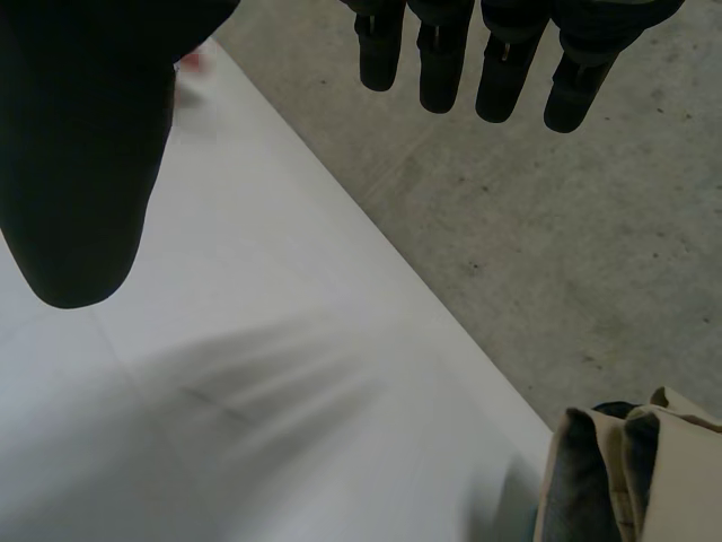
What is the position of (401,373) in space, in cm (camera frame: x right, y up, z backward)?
(4.2, -10.0, -42.3)

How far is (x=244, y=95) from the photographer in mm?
741

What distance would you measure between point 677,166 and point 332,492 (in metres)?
0.585

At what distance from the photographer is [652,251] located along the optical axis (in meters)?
0.579

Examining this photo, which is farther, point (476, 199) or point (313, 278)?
point (476, 199)

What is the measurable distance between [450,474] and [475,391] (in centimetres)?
18.7

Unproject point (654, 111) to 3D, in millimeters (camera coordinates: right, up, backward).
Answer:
(388, 203, -573)

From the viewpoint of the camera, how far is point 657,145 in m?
0.573

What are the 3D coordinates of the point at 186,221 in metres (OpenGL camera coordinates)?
(-0.134, 0.036, -0.348)

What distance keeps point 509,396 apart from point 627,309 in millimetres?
197

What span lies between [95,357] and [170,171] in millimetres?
217

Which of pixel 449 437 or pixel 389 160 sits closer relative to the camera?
pixel 449 437

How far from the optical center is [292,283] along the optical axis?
15.61 inches

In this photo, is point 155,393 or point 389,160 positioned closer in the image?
point 155,393

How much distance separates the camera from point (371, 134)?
75.1 cm

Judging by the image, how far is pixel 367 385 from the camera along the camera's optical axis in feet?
1.195

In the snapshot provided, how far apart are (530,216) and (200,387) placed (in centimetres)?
54.2

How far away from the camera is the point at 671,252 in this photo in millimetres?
569

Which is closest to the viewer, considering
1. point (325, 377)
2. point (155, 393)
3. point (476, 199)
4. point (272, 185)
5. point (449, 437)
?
point (155, 393)

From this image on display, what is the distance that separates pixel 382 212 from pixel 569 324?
1.089ft

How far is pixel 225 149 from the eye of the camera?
50.6 cm

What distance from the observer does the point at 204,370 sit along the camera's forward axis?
255 mm

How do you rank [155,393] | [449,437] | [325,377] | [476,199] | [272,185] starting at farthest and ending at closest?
[476,199] → [272,185] → [449,437] → [325,377] → [155,393]
